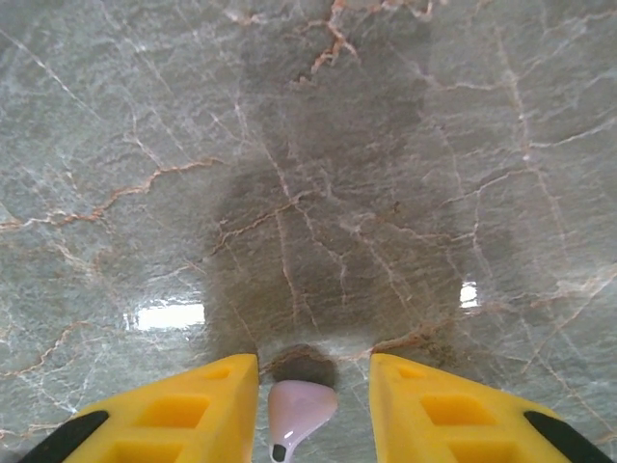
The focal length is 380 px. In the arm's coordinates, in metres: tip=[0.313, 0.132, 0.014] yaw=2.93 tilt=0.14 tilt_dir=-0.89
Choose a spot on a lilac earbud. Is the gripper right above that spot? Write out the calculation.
Lilac earbud: pixel (301, 410)
Where the gripper would land: (313, 370)
Error right in the image: about -0.002 m
Error up in the image: about -0.005 m
Image right, in the arm's axes = (cos(yaw), sin(yaw)) = (cos(2.93), sin(2.93)) = (-0.978, 0.210)
Image up, in the arm's axes = (-sin(yaw), cos(yaw)) = (-0.210, -0.978)
Move = error right * image right + error up * image up = -0.002 * (-0.978, 0.210) + (-0.005) * (-0.210, -0.978) = (0.003, 0.004) m
New position = tip + move = (0.313, 0.132) + (0.003, 0.004) = (0.316, 0.136) m
Length of the move = sqrt(0.003^2 + 0.004^2) = 0.005 m
Lined up (within 0.02 m)? 0.005 < 0.02, so yes
